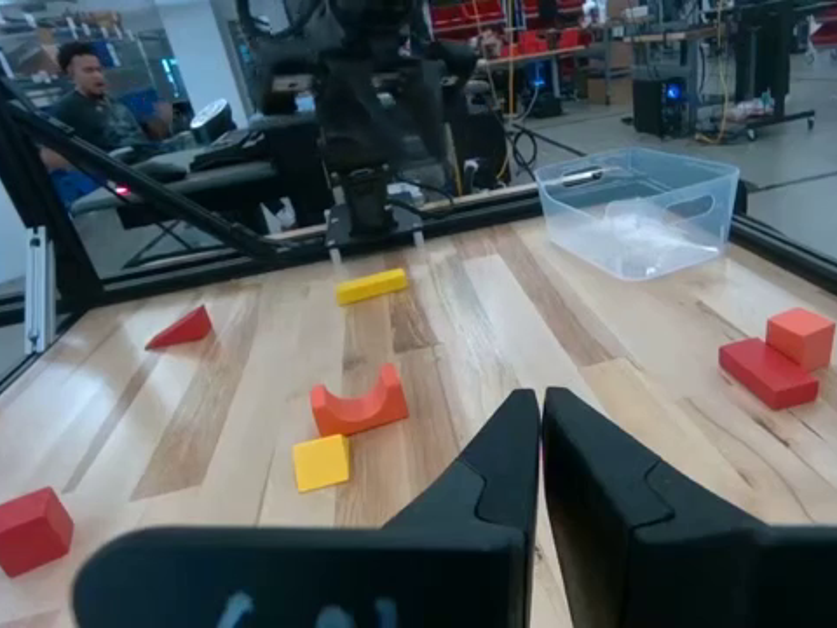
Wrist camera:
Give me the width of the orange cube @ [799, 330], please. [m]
0.043 m
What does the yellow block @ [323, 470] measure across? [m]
0.034 m
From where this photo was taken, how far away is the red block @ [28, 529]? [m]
0.307 m
